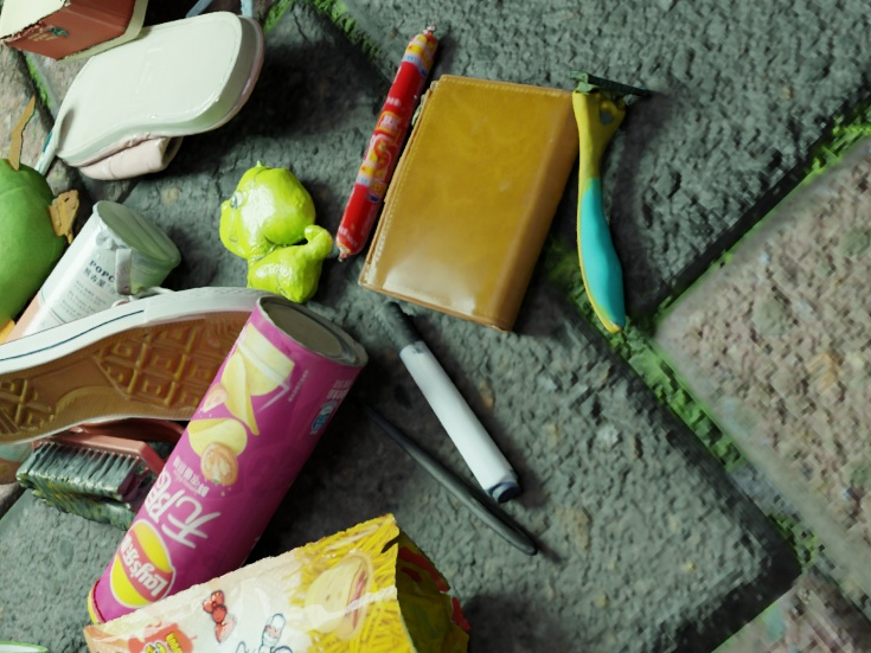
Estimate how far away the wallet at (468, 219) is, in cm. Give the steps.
Opposite edges: (515, 82), (438, 312)
Physical size parallel to the image plane ≈ 13.3 cm
Size in pixels = √((515 - 438)² + (312 - 82)²) = 243 px
Focal length ≈ 1090 px
Distance = focal length · physical size / size in pixels = 1090 · 13.3 / 243 = 59.7 cm
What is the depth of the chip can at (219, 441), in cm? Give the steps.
Opposite edges: (300, 305), (110, 620)
Physical size parallel to the image plane ≈ 20.9 cm
Size in pixels = √((300 - 110)² + (620 - 305)²) = 368 px
Distance = focal length · physical size / size in pixels = 1090 · 20.9 / 368 = 61.9 cm
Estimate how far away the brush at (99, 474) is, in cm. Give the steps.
Opposite edges: (17, 471), (161, 471)
Physical size parallel to the image plane ≈ 9.6 cm
Size in pixels = 161 - 17 = 144 px
Distance = focal length · physical size / size in pixels = 1090 · 9.6 / 144 = 72.7 cm
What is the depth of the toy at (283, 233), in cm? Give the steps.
Opposite edges: (240, 177), (312, 296)
Physical size parallel to the image plane ≈ 8.9 cm
Size in pixels = √((312 - 240)² + (296 - 177)²) = 139 px
Distance = focal length · physical size / size in pixels = 1090 · 8.9 / 139 = 69.8 cm
